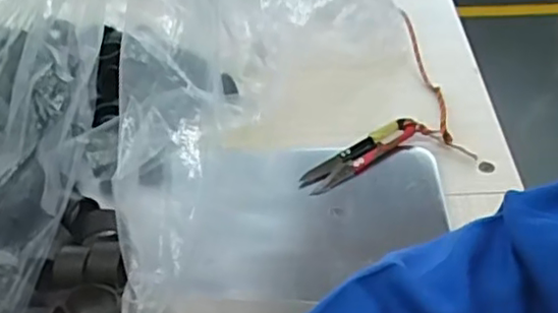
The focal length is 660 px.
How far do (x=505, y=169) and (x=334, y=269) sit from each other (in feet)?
0.517

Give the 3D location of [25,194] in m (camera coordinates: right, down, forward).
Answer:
(-0.141, 0.022, 0.387)

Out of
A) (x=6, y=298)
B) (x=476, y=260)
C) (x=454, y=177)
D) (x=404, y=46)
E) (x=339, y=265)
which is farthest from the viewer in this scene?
(x=404, y=46)

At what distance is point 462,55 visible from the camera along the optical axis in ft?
1.975

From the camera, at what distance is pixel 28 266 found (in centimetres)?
38.6

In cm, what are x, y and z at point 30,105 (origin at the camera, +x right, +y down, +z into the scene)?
(-14.4, -3.0, 40.1)

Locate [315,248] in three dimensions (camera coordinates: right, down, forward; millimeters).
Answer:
(24, 61, 435)

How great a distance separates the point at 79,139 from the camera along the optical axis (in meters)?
0.462

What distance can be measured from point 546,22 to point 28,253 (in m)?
2.108

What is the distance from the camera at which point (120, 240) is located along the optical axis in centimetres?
40.7

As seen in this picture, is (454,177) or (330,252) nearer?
(330,252)

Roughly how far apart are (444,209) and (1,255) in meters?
0.273

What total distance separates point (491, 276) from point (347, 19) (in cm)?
32.2

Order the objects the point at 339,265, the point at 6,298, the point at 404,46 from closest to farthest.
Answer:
the point at 6,298 < the point at 339,265 < the point at 404,46

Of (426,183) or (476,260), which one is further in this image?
(426,183)

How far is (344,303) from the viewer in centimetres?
30.3

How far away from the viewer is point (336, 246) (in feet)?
1.413

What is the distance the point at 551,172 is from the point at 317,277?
60.92 inches

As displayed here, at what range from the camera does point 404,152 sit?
0.485 m

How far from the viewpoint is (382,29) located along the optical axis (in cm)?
60.3

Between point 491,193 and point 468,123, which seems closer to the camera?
point 491,193

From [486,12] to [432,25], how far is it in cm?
171.4

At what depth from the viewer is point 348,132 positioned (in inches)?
20.97
